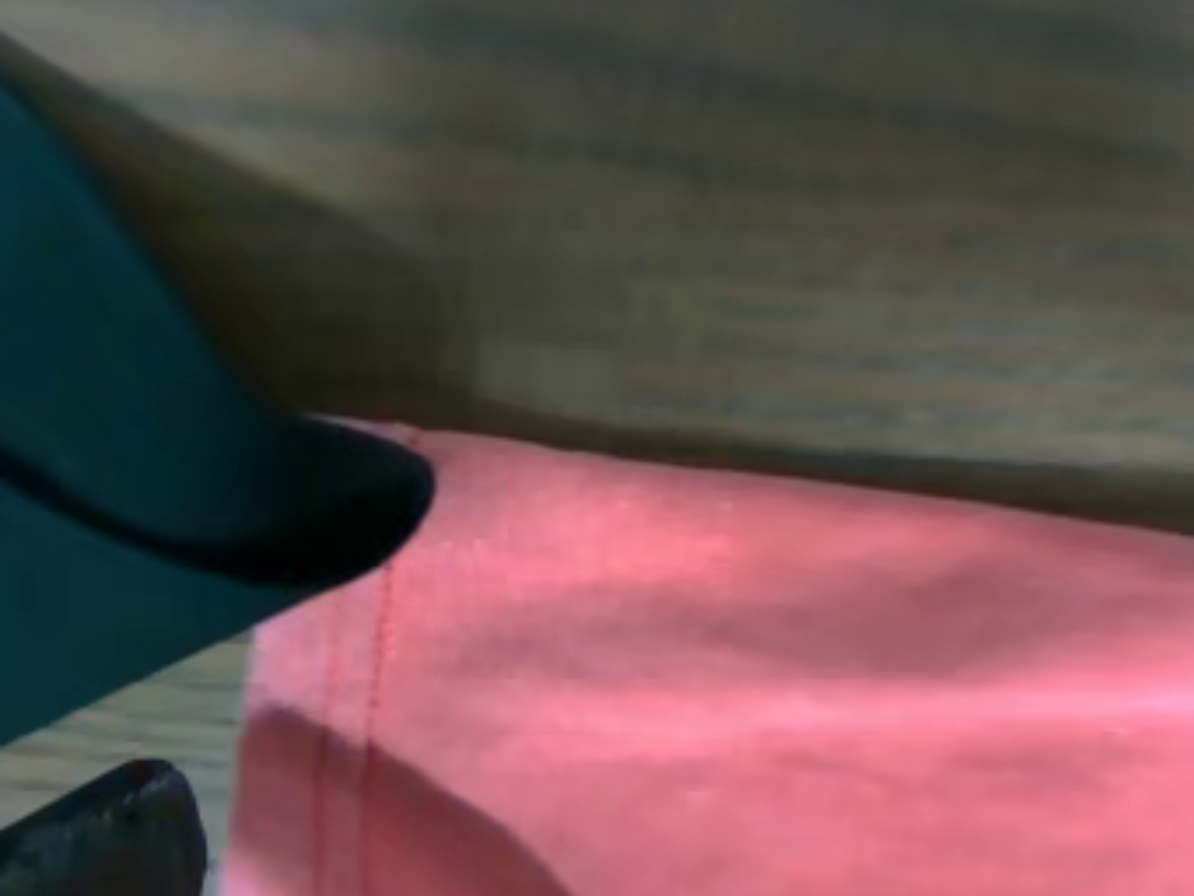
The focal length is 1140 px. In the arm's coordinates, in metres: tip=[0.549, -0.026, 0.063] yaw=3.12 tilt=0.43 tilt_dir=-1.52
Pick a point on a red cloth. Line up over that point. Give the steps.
Red cloth: pixel (744, 757)
Where the gripper would land: (746, 633)
Gap right in the image: about 0.000 m
Gap up in the image: about -0.018 m
Image right, in the arm's axes = (cos(yaw), sin(yaw)) = (cos(3.12), sin(3.12)) = (-1.000, 0.022)
Image up, in the arm's axes = (-sin(yaw), cos(yaw)) = (-0.022, -1.000)
Move = gap right * image right + gap up * image up = 0.000 * (-1.000, 0.022) + (-0.018) * (-0.022, -1.000) = (0.000, 0.018) m
New position = tip + move = (0.549, -0.026) + (0.000, 0.018) = (0.549, -0.008) m
Distance to move = sqrt(0.000^2 + 0.018^2) = 0.018 m
Lined up before moving (within 0.02 m)? 0.018 < 0.02, so yes
